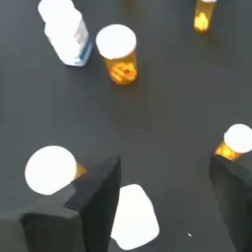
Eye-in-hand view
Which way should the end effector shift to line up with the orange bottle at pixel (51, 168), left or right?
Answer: Left.
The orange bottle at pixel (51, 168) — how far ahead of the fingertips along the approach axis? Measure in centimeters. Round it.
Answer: 9 cm.
